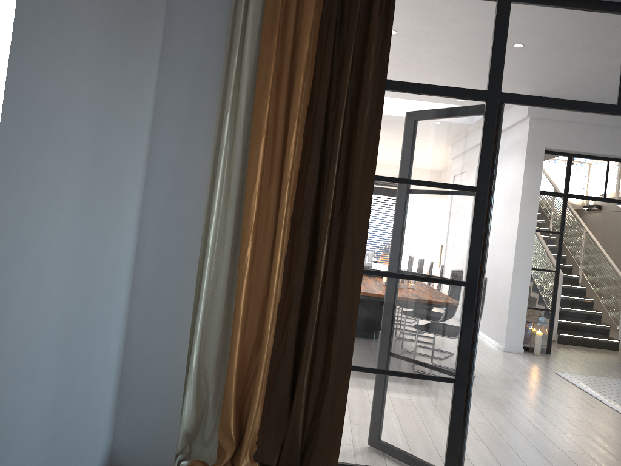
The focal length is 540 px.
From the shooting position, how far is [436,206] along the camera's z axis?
9.55 ft

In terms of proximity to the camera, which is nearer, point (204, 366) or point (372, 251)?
point (204, 366)

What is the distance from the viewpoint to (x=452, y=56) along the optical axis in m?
2.92

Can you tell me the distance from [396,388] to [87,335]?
63.0 inches

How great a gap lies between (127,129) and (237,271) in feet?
2.79

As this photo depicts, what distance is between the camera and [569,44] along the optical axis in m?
2.91

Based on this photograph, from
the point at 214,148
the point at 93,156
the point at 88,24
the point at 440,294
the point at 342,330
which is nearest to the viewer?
the point at 88,24

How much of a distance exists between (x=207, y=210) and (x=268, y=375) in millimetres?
859

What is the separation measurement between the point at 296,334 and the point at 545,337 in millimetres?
5482

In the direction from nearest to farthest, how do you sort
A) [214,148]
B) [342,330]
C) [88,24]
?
1. [88,24]
2. [342,330]
3. [214,148]

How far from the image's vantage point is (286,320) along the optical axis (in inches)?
102

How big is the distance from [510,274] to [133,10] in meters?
6.08

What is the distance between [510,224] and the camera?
24.0 feet

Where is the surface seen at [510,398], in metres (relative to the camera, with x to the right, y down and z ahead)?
(1.79, 1.60, 4.80)

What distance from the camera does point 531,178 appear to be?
7.03m

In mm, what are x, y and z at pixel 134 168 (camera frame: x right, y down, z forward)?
(-843, -240, 2580)

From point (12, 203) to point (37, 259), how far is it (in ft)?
0.85

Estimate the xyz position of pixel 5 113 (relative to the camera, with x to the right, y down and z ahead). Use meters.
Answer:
(-0.87, -0.30, 1.53)

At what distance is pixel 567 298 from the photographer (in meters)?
8.99

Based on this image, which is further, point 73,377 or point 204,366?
point 204,366

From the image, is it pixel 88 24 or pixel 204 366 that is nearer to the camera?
pixel 88 24

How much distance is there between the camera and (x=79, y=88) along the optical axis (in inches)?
76.3

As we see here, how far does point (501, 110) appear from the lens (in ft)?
9.48
